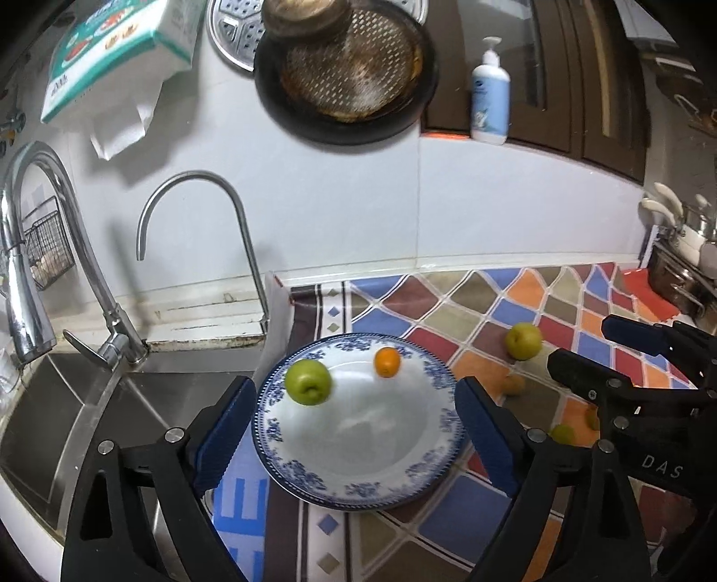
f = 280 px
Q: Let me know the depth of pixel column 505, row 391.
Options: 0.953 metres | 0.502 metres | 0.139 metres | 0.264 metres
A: 0.264 metres
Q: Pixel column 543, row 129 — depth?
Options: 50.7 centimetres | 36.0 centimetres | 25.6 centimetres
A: 36.0 centimetres
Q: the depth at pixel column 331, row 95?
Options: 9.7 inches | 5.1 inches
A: 9.7 inches
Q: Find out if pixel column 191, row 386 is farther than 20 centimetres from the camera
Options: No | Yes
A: Yes
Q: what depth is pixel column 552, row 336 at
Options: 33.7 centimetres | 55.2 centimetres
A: 33.7 centimetres
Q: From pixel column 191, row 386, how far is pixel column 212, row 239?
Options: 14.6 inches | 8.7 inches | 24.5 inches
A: 8.7 inches
